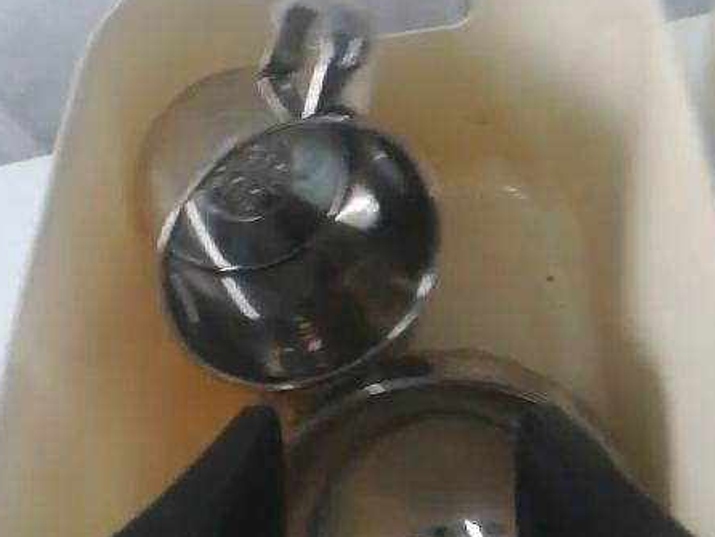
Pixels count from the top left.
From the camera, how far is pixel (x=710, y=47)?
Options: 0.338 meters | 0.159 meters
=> 0.338 meters
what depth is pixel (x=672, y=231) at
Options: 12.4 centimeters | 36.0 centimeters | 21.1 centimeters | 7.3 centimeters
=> 21.1 centimeters
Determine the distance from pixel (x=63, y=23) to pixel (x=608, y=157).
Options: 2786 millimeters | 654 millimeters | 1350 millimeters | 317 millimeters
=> 317 millimeters
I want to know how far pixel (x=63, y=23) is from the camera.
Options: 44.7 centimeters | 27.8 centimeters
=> 44.7 centimeters
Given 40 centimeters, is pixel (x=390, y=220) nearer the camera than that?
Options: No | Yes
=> Yes
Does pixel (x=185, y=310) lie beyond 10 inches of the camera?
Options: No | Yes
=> No
